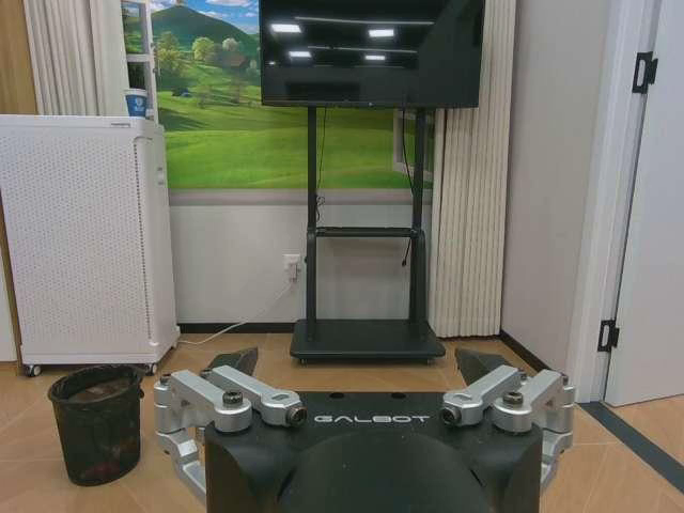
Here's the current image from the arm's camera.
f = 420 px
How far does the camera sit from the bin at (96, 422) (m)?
Roughly 1.086 m from the viewpoint.
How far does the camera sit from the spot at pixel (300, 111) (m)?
Roughly 2.046 m from the viewpoint.
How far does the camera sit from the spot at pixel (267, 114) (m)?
Roughly 2.035 m from the viewpoint.
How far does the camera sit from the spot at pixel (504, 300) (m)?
Roughly 2.149 m from the viewpoint.
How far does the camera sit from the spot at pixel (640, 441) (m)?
Roughly 1.347 m from the viewpoint.
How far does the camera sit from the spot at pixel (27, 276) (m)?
Roughly 1.649 m from the viewpoint.
